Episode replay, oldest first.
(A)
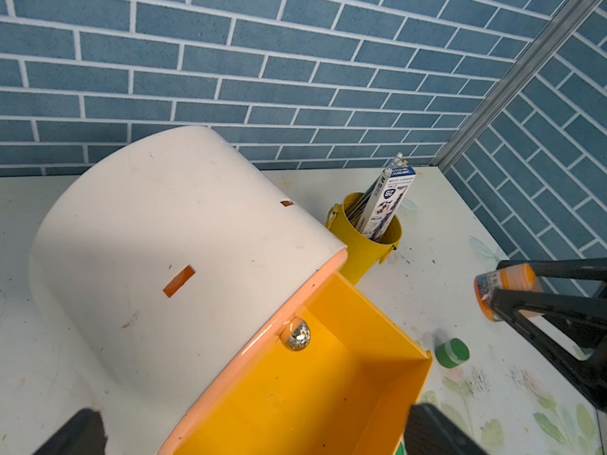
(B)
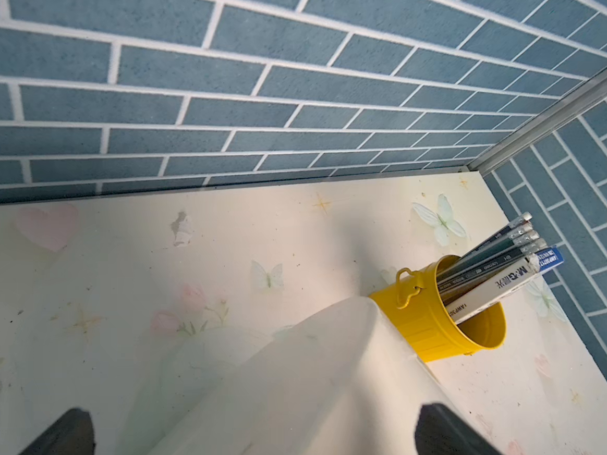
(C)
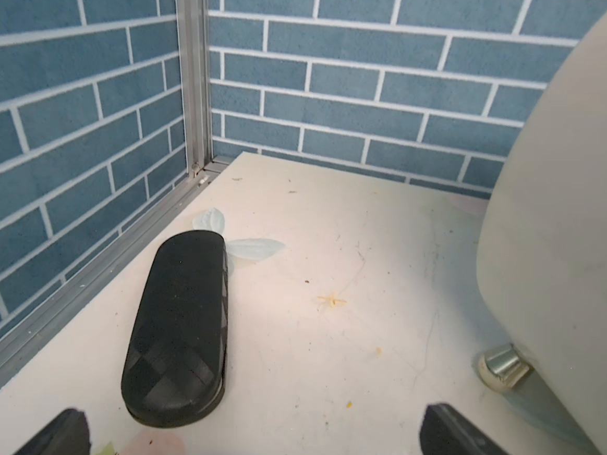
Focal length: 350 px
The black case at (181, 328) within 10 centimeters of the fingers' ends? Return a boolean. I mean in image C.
false
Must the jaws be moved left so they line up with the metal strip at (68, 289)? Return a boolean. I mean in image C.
true
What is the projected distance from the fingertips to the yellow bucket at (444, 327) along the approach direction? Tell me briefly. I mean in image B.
20 centimeters or so.
